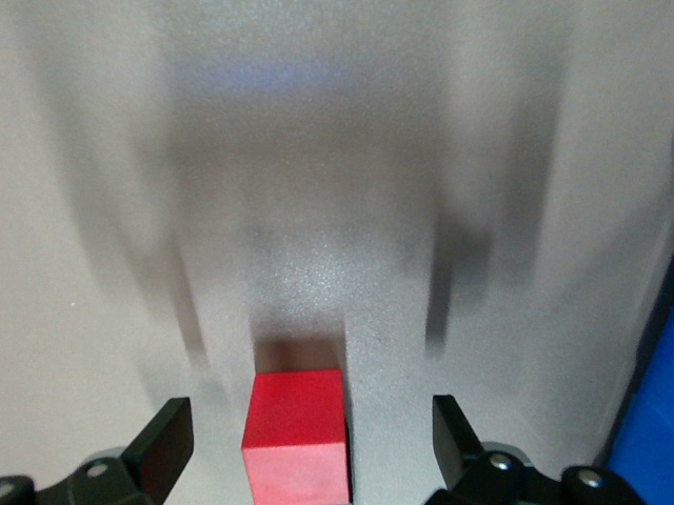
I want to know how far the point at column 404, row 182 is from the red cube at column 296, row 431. 8.9 cm
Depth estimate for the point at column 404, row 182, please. 12.9 cm
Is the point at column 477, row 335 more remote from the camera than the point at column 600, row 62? Yep
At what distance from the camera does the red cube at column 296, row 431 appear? 13.5 cm
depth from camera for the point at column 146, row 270 14.1 cm
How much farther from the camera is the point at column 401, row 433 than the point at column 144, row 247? 4.4 cm
